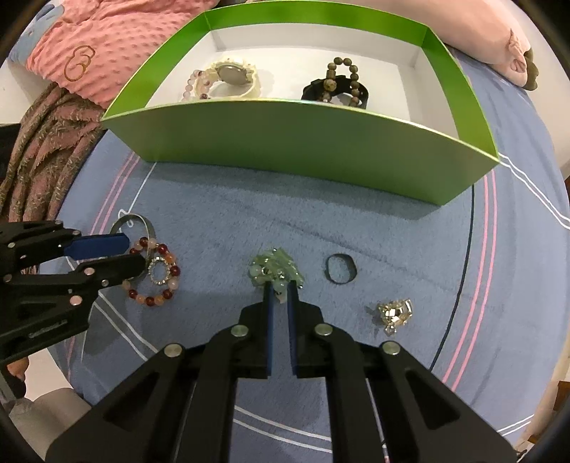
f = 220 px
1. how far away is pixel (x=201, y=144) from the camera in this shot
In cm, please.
About 13.8 cm from the camera.
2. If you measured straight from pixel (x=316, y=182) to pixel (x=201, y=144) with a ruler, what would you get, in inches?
That's roughly 3.4 in.
